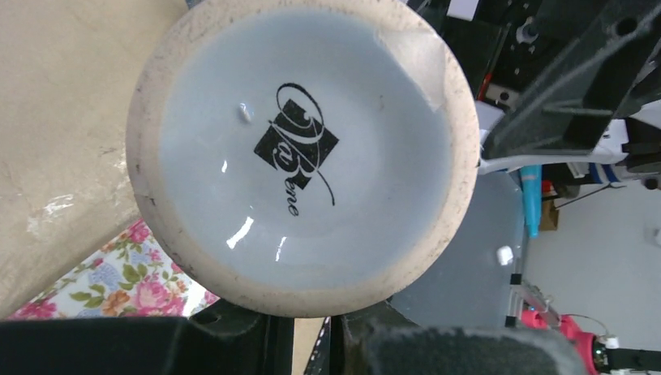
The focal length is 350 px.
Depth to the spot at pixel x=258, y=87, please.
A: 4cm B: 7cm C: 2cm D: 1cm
B: 7cm
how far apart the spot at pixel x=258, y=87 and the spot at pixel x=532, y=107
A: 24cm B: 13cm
B: 13cm
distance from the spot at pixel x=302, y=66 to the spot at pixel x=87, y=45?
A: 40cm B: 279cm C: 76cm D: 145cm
A: 40cm
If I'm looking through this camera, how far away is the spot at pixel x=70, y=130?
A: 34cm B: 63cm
A: 34cm
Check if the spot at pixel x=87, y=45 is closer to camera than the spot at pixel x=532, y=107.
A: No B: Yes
A: No
